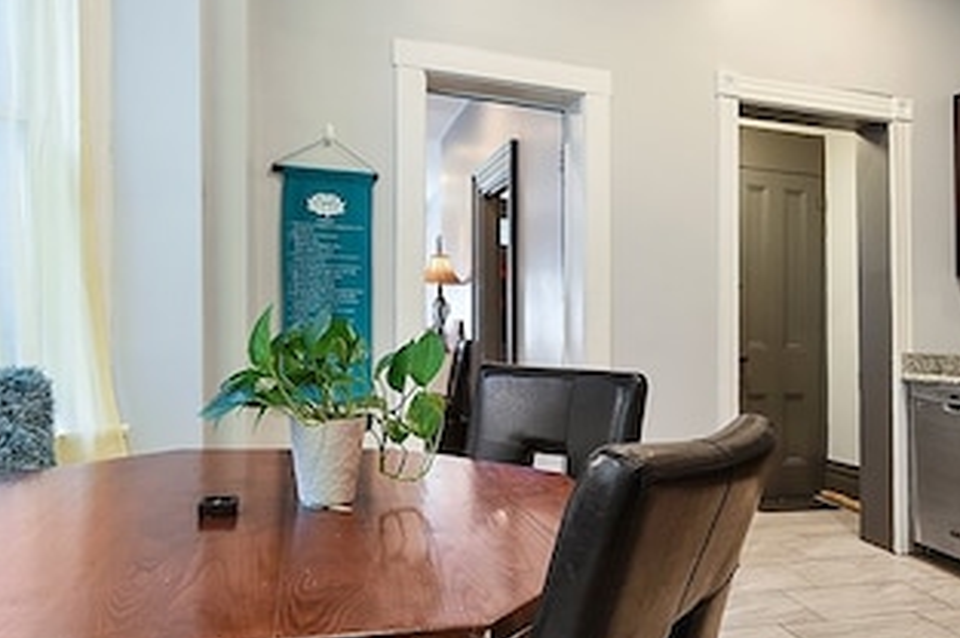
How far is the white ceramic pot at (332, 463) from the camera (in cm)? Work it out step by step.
Edges: (326, 419), (326, 510)
Real size: about 14.4 cm
Size in pixels = 510 - 419 = 91 px
Focal length: about 830 px
Depth = focal length * real size / size in pixels = 830 * 14.4 / 91 = 131.3 cm
